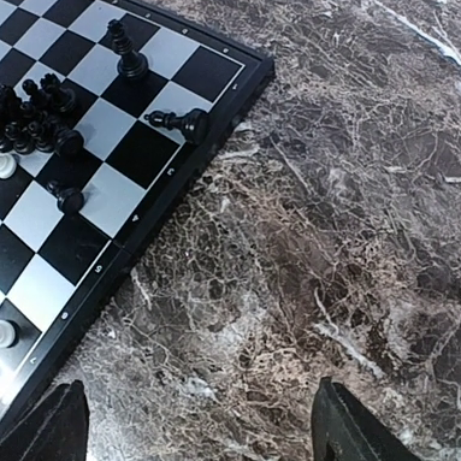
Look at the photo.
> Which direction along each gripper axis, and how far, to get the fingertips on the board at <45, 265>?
left 0.086 meters, down 0.040 meters, forward 0.116 meters
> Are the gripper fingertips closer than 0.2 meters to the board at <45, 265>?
yes
